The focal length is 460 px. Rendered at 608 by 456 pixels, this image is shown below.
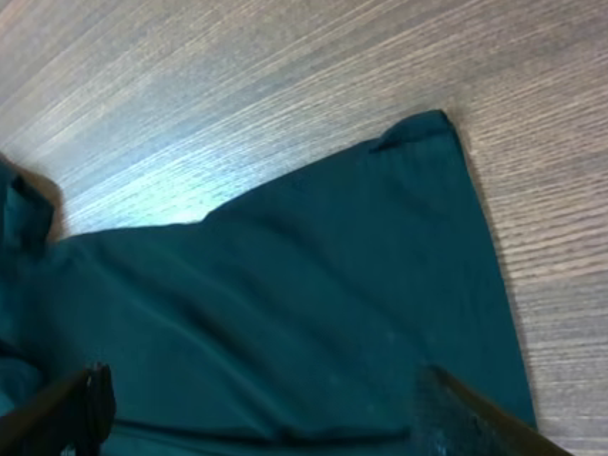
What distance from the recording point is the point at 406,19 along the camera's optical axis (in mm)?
255

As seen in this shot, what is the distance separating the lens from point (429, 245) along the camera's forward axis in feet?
0.82

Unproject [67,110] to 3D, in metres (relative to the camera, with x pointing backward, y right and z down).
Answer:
(-0.396, -0.214, -0.106)

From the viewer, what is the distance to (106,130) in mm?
371

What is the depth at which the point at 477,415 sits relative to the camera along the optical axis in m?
0.07

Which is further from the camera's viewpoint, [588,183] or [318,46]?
[318,46]

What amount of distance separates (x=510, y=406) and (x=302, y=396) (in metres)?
0.12

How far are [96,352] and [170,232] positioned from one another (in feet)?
0.44

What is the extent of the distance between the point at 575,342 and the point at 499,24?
156 millimetres

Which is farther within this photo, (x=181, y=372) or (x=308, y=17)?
(x=181, y=372)

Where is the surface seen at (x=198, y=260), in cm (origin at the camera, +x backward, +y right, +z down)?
(-32.5, -7.6, 2.3)

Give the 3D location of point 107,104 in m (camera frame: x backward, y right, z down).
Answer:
(-0.370, -0.165, -0.103)

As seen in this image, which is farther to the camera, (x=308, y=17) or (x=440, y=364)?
(x=308, y=17)

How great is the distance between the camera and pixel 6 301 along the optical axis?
1.430ft

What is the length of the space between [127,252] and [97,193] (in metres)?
0.06

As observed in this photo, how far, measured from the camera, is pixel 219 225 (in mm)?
315

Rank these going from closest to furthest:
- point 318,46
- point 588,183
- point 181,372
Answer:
point 588,183, point 318,46, point 181,372

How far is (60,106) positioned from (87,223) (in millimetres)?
114

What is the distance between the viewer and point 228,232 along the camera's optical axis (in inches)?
12.26

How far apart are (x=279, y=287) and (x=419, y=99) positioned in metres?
0.14

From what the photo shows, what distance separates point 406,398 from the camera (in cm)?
25.9

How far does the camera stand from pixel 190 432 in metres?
0.33

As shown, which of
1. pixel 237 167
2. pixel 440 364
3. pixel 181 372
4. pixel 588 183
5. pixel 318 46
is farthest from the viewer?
pixel 181 372
